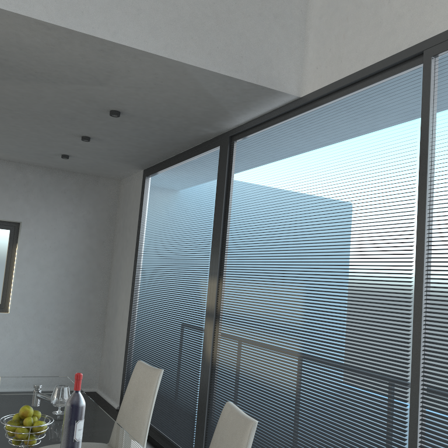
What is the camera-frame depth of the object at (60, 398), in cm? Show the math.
Edge pixels: (64, 385), (54, 414)
True size across the line of sight ≈ 15.8 cm
Size in the image = √((64 − 54)² + (414 − 385)²) = 31 px
Focal length ≈ 520 px
Depth = focal length × true size ÷ size in the image = 520 × 15.8 ÷ 31 = 265.0 cm
